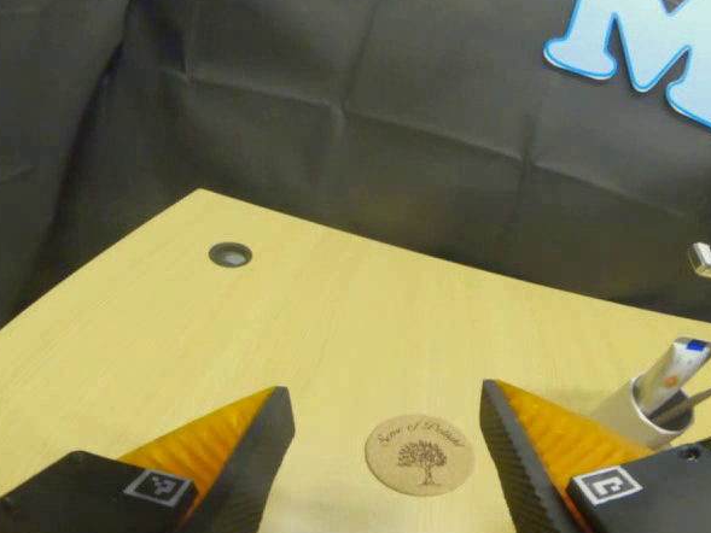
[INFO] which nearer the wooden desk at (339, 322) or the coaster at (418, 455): coaster
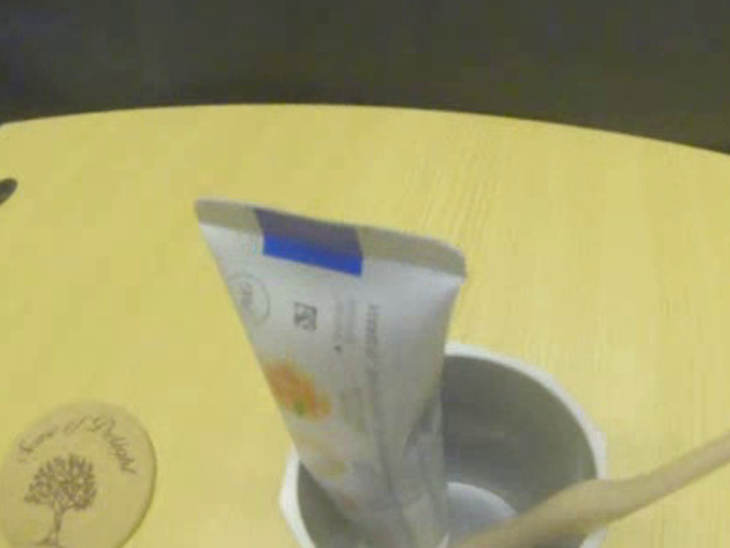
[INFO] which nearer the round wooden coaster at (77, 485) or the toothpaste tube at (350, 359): toothpaste tube
